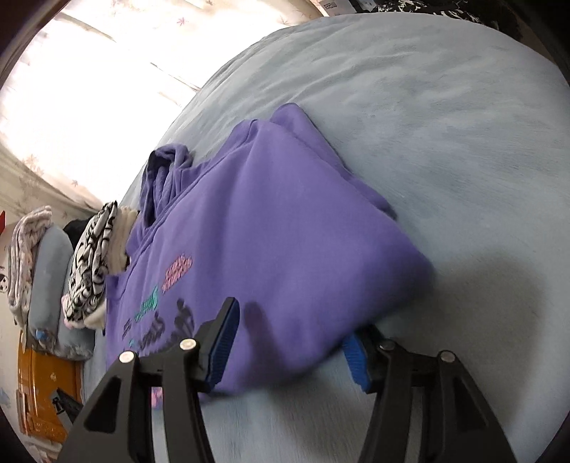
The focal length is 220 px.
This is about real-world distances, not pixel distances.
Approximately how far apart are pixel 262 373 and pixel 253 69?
0.609m

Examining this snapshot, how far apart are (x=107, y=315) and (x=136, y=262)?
0.614 feet

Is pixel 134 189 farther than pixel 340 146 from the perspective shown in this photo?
Yes

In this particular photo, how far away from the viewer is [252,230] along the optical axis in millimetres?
136

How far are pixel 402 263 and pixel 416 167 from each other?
0.069 m

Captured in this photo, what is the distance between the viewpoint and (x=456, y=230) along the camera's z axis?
8.1 cm

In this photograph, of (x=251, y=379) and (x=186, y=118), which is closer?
(x=251, y=379)

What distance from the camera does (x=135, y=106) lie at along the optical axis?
804mm

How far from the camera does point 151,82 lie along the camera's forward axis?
0.737 metres

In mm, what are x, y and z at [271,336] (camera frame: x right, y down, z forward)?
(-7, 47, 106)

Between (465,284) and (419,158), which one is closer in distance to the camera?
(465,284)

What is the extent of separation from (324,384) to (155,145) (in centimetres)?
137.4

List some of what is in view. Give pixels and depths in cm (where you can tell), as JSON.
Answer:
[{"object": "hoodie", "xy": [285, 232], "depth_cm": 11.8}, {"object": "orange box", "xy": [46, 392]}]

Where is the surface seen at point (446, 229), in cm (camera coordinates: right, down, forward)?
(7.8, -0.8, 8.5)

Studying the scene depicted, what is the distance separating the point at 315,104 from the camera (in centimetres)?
20.2

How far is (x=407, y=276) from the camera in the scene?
3.05 inches

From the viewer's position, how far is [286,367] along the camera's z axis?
10.0cm

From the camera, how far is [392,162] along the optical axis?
11.9 centimetres
